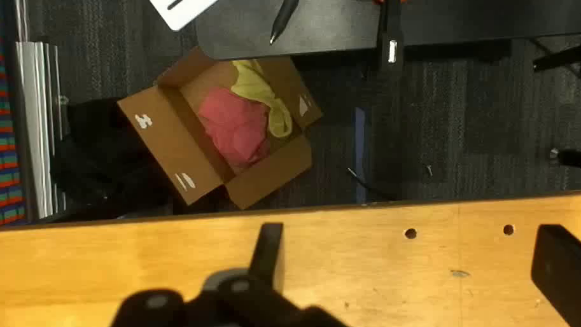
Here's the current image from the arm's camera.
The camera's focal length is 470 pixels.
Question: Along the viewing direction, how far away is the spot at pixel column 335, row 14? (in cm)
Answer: around 44.7 centimetres

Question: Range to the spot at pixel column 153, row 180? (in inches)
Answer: around 48.9 inches

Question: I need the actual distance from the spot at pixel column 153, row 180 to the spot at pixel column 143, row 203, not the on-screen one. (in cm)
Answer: around 6.8 centimetres

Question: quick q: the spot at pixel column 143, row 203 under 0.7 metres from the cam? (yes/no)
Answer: no

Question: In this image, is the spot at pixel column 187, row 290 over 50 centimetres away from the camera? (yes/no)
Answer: no

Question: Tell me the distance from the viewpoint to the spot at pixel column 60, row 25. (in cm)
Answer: around 138.3 centimetres

